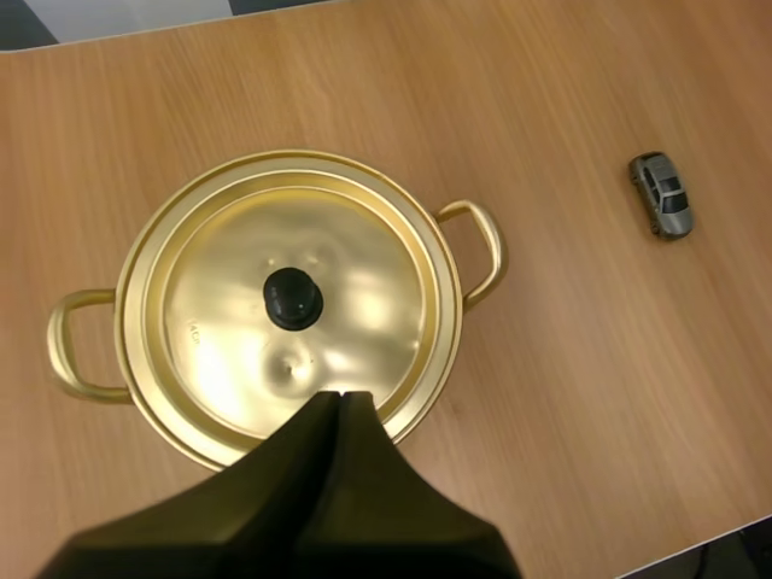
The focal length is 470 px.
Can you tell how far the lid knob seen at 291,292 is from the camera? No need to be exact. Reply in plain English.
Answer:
The lid knob seen at 291,292 is at a depth of 21cm.
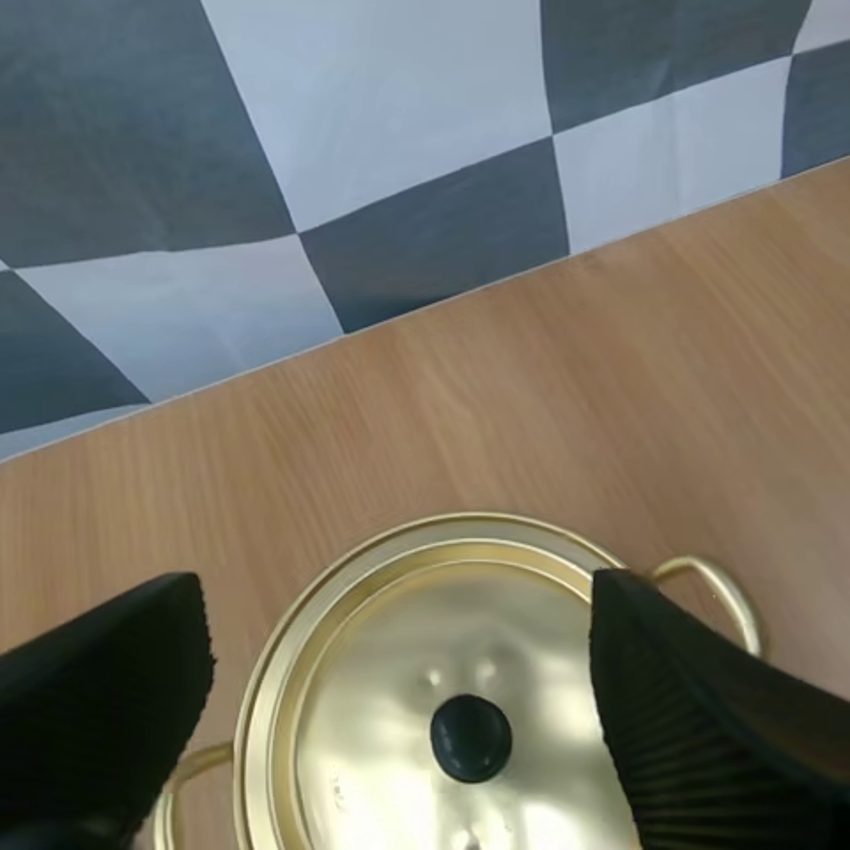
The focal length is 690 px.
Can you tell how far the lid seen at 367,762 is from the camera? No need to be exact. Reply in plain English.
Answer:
The lid seen at 367,762 is at a depth of 25cm.
